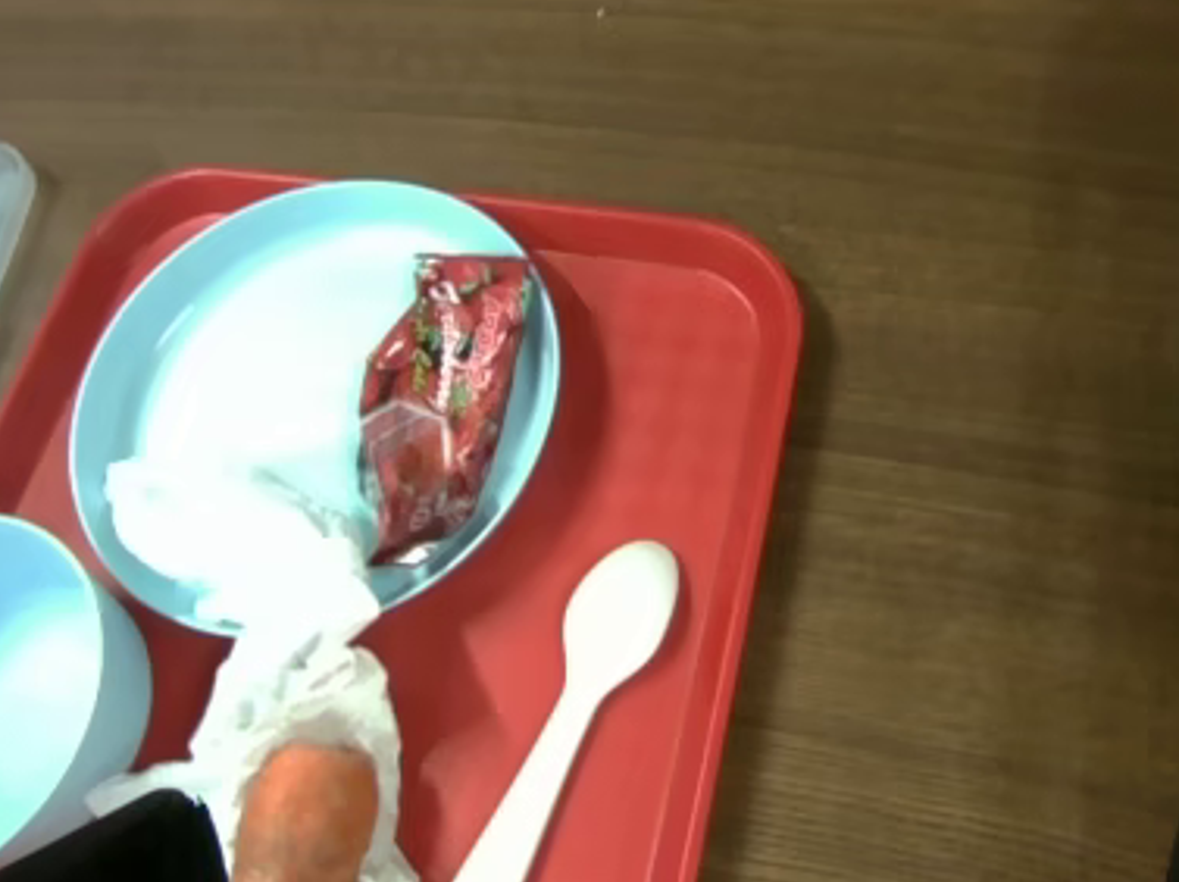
Please estimate the real-world length of the red wrapper located at (442, 361), taking its longest visible dimension. Measure in cm.
=> 11.5 cm
